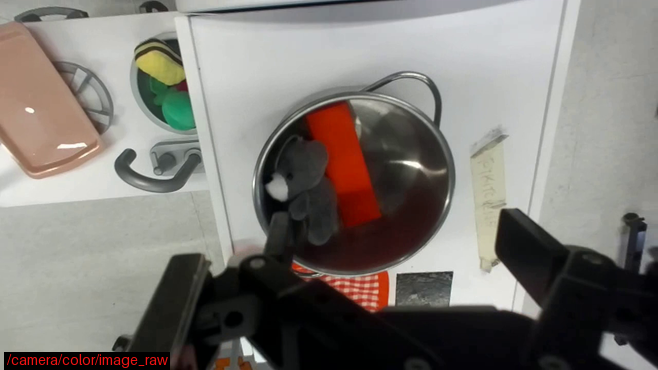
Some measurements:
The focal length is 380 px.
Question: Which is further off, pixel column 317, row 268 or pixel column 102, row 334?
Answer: Pixel column 102, row 334

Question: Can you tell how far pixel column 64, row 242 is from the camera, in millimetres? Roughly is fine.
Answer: Roughly 1267 millimeters

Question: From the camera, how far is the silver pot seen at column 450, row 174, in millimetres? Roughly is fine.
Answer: Roughly 221 millimeters

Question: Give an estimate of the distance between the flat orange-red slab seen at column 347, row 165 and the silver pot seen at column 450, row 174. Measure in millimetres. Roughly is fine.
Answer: Roughly 67 millimeters

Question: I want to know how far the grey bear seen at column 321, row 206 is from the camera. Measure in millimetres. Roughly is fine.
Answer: Roughly 240 millimeters

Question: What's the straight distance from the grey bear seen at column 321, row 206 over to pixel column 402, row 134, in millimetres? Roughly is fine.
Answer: Roughly 71 millimeters

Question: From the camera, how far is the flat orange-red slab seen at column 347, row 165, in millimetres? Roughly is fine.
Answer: Roughly 253 millimeters

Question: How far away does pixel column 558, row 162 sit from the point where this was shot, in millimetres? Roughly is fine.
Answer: Roughly 1196 millimeters

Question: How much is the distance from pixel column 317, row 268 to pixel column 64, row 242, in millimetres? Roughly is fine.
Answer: Roughly 1360 millimeters

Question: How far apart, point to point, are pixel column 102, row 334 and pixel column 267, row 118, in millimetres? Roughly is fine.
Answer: Roughly 1551 millimeters

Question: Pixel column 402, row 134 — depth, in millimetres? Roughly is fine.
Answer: Roughly 245 millimeters

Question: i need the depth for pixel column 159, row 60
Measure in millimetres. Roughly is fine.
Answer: Roughly 571 millimeters

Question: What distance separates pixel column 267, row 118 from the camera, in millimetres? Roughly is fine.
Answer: Roughly 262 millimeters

